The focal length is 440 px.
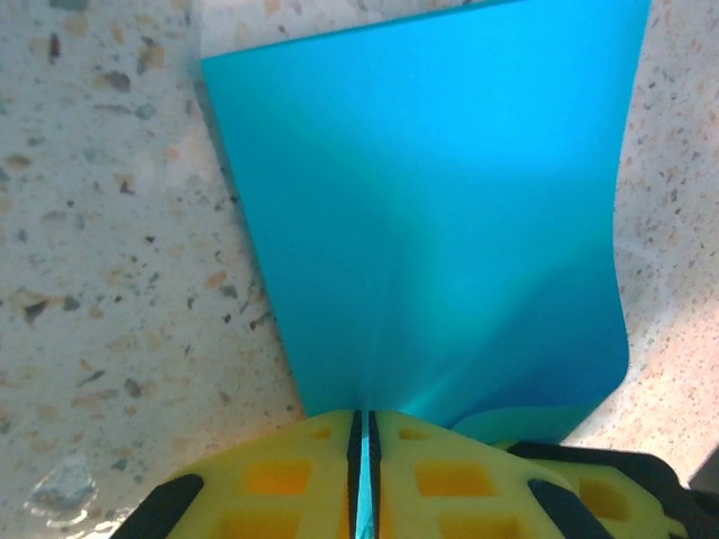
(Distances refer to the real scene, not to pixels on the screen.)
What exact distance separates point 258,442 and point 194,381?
1.5 cm

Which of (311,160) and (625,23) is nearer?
(311,160)

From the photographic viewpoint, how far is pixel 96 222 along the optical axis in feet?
0.19

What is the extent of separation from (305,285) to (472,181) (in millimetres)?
40

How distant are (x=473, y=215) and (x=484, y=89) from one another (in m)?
0.03

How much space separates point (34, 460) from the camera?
0.07m

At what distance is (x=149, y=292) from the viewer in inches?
2.55

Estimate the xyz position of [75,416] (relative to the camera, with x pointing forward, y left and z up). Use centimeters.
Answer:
(6.6, 4.3, -2.2)

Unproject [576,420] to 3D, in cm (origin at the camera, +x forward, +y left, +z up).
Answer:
(15.1, -7.6, -5.3)

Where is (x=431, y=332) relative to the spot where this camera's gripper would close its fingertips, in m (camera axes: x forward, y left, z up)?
(0.006, -0.015, 0.020)

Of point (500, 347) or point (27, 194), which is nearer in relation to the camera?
point (27, 194)

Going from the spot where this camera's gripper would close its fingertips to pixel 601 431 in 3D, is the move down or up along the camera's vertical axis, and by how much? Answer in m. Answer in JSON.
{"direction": "down", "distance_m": 0.031}

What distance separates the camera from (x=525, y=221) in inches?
4.00

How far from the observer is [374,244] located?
3.22 inches

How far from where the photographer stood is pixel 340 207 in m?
0.07

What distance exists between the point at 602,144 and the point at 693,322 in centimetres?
12.1

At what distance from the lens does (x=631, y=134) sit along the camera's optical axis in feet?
0.36

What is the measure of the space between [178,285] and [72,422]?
0.03 meters

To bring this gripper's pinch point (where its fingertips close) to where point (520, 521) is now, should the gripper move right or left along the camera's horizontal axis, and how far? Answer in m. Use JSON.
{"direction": "right", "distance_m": 0.019}

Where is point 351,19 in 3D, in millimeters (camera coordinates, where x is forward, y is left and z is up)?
(65, 1, 37)

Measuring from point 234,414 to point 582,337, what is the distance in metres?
0.11

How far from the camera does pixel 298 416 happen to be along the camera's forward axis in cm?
8.9

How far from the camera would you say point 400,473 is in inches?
2.53

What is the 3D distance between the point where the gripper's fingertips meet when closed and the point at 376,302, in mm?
28

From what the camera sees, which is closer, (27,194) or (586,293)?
(27,194)

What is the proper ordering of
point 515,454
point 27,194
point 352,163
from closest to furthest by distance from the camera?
point 27,194 → point 352,163 → point 515,454

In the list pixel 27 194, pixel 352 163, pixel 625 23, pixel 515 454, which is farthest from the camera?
pixel 515 454
